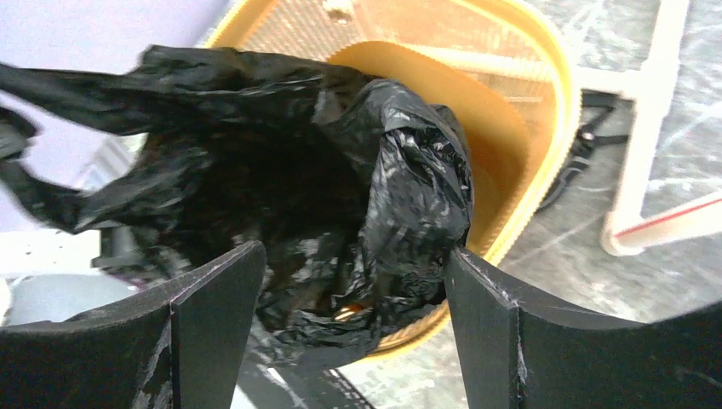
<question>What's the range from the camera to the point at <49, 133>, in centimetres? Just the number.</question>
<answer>62</answer>
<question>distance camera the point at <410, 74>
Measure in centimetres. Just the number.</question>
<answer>38</answer>
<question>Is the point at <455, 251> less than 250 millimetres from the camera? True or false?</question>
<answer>True.</answer>
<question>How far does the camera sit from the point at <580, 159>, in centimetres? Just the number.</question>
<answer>46</answer>
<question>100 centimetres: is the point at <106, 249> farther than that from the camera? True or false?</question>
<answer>False.</answer>
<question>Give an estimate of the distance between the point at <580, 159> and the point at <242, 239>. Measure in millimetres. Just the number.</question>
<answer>414</answer>
